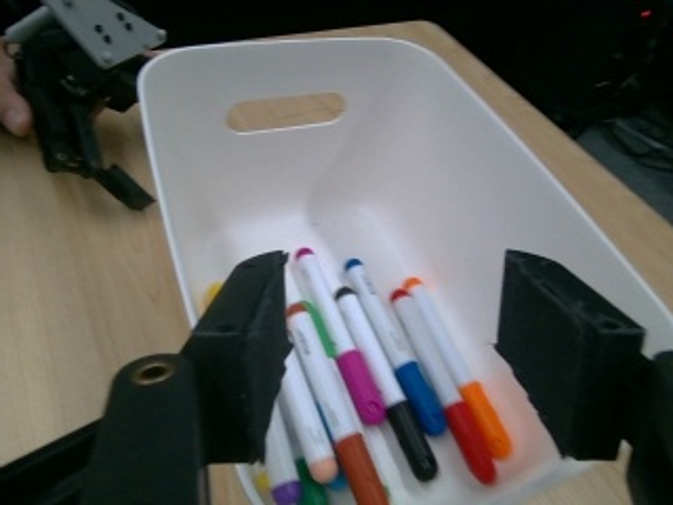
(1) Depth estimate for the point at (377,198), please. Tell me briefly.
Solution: Depth: 373 mm.
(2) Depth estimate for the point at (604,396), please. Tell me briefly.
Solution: Depth: 69 mm.
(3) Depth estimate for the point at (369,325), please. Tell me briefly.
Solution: Depth: 309 mm.
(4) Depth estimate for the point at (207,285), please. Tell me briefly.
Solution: Depth: 320 mm.
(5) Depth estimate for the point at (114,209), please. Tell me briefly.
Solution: Depth: 364 mm.
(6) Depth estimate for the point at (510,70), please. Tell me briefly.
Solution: Depth: 1631 mm.
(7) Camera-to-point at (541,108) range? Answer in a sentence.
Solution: I'd say 1672 mm.
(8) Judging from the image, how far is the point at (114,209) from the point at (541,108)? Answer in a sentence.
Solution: It's about 1688 mm.
